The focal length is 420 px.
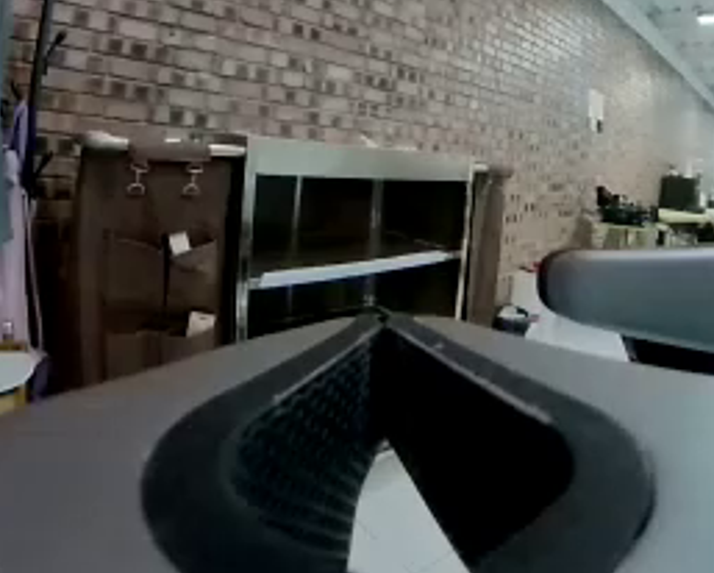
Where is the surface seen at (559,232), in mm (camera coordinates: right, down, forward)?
(1407, -308, 2769)

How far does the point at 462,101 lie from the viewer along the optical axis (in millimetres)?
1831

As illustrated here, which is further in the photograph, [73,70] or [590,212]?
[590,212]

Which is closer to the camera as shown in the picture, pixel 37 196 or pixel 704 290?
pixel 704 290

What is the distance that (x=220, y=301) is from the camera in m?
0.890

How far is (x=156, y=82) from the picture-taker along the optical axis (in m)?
1.061

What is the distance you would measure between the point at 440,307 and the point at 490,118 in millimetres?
1151

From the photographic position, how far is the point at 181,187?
76.3cm

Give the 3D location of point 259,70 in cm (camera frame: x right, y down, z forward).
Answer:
(-33.3, -68.5, 122.6)

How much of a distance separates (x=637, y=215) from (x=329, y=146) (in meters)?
2.581

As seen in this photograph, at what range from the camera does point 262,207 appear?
4.366ft

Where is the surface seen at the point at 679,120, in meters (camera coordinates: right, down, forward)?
(4.470, -1.907, 4.565)

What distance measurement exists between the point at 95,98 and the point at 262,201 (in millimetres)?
594

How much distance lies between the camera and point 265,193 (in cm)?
132.1

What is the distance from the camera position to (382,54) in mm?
1475

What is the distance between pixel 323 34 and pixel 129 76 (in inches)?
27.54

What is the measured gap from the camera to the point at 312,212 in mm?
1451

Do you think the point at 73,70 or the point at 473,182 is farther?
the point at 473,182

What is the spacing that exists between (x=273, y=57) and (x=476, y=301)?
112.7 centimetres

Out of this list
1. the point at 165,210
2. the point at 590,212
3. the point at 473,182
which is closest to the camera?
the point at 165,210

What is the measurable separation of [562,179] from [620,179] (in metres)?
1.261

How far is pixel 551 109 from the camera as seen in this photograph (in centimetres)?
233.8

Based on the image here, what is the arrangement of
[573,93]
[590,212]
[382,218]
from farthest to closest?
[590,212] > [573,93] > [382,218]
